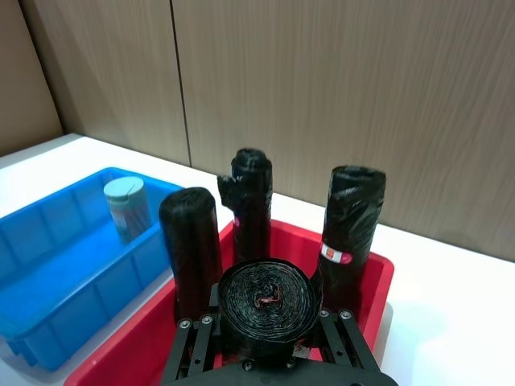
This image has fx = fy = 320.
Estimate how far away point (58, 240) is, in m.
0.42
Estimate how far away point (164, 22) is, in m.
0.50
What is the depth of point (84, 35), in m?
0.60
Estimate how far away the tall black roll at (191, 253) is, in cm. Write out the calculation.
True size ≈ 3.7 cm
Edges: (169, 256), (219, 250)
Size in pixels = √((219 − 169)² + (256 − 250)²) = 50 px
Distance = focal length × true size ÷ size in pixels = 320 × 3.7 ÷ 50 = 23.7 cm
